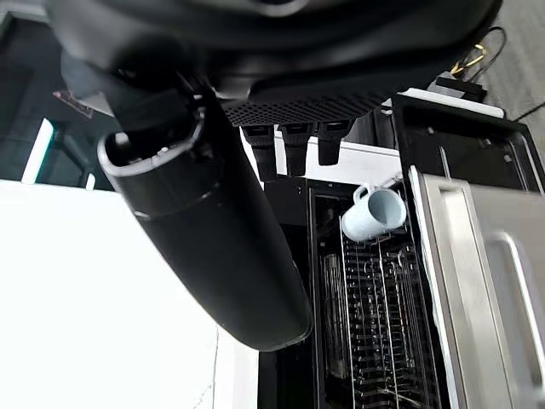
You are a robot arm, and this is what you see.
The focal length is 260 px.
Now determine: the spot at pixel (x=256, y=210) or the spot at pixel (x=433, y=208), which is farther from the camera? Use a full sentence.
Comparing how far the spot at pixel (x=256, y=210) and the spot at pixel (x=433, y=208) are from the camera, the farther is the spot at pixel (x=433, y=208).
Depth estimate for the spot at pixel (x=492, y=326), please. Answer in cm. Use a full sentence.
Looking through the camera, the spot at pixel (x=492, y=326) is about 23.1 cm away.
In this picture, how far from the camera is the spot at pixel (x=131, y=158)? Answer in cm. Use a full sentence.
The estimated depth of the spot at pixel (x=131, y=158) from the camera is 5.5 cm.
How far is the spot at pixel (x=456, y=269) away from the spot at pixel (x=131, y=158)? Answer in cm. Use a full sentence.
Measured in 3D, the distance from the spot at pixel (x=456, y=269) to the spot at pixel (x=131, y=158) is 28.7 cm.
In this picture, how far from the camera is the spot at pixel (x=355, y=216)? Answer in cm. Use a full sentence.
From the viewpoint of this photo, the spot at pixel (x=355, y=216) is 49.5 cm away.
Kindly provide the distance between the spot at pixel (x=492, y=326) and the spot at pixel (x=256, y=210). Answer in cm. Use a full sentence.
The distance from the spot at pixel (x=492, y=326) to the spot at pixel (x=256, y=210) is 28.1 cm.
How far are the spot at pixel (x=355, y=216) and the spot at pixel (x=475, y=87) from each other? Answer in cm. Use a full sentence.
Between the spot at pixel (x=355, y=216) and the spot at pixel (x=475, y=87), the distance is 68.0 cm.
